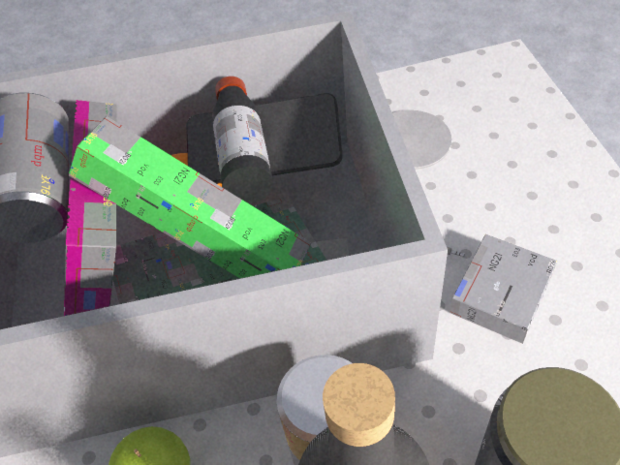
### depth of the box near column 89, row 228
Report lengths in centimeters. Tell me briefly.
It's roughly 53 cm from the lens.

### Give me the depth of the phone near column 286, row 136. Report lengths in centimeters. Tell me briefly.
Close to 65 cm.

### Between the phone near column 286, row 136 and the box near column 89, row 228, how far is it, in centimeters? Tell me briefly.
The distance is about 21 cm.

### Please give distance of the point at column 478, row 40 from the point at column 135, row 243. Report lengths in centimeters. Tell me briefly.
That's roughly 191 cm.

